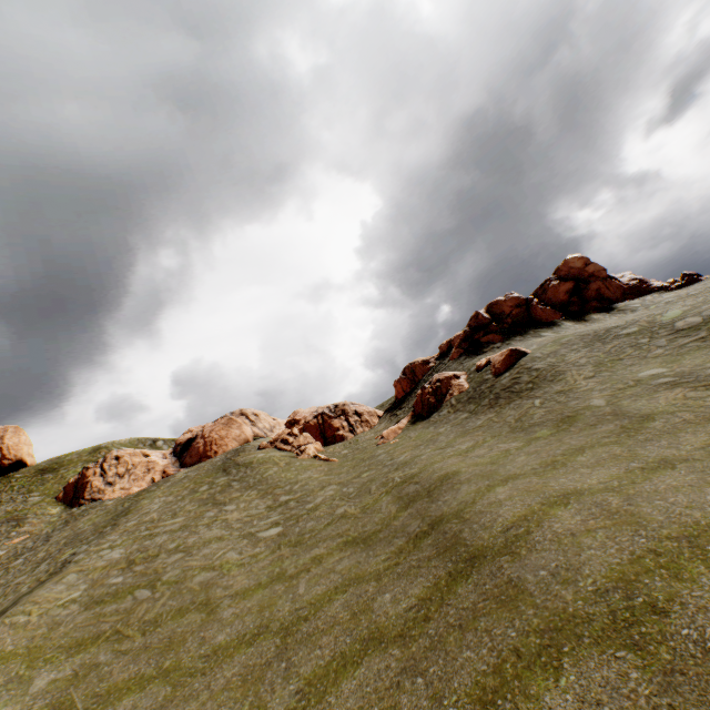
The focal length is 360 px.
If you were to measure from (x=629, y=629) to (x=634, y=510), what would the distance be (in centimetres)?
308

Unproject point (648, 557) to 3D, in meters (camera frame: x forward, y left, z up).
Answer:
(6.18, -5.10, -3.52)

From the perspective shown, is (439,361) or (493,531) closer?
(493,531)

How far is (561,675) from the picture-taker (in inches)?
199

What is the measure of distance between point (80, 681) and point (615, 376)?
24.7 m

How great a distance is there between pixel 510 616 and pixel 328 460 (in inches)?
1027

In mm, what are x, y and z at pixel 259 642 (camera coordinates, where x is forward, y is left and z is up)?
(10094, 2728, -8185)

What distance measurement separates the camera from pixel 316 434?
4325 cm

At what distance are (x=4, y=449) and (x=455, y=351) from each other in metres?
78.1

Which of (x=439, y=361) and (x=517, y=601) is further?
(x=439, y=361)

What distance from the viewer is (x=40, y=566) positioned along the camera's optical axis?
24219 mm

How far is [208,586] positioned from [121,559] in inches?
343

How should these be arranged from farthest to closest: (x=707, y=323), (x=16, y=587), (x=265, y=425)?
(x=265, y=425) → (x=16, y=587) → (x=707, y=323)

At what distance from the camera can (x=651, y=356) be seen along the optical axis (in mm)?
18562

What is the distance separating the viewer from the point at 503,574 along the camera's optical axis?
7566 millimetres

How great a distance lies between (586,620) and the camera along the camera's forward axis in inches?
221

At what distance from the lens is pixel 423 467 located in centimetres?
1817

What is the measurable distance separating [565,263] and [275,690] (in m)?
46.7

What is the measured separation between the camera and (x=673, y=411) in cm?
1273

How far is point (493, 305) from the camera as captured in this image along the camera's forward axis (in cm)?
3912

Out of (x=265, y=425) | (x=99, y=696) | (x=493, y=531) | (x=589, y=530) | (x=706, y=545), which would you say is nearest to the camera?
(x=706, y=545)

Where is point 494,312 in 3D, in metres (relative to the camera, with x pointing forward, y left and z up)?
(38.84, -15.23, 4.67)

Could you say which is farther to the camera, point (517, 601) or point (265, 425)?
point (265, 425)
